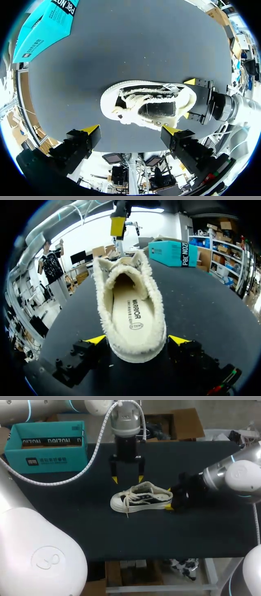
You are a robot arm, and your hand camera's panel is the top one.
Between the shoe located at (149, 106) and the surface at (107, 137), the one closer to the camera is the shoe located at (149, 106).
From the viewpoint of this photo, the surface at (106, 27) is 0.184m away.
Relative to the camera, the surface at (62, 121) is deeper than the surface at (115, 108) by 0.079m.
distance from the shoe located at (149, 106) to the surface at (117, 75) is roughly 0.116m
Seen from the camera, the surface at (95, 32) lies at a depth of 0.187m.
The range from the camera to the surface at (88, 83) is 0.227m.
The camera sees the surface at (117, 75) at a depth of 0.223m.
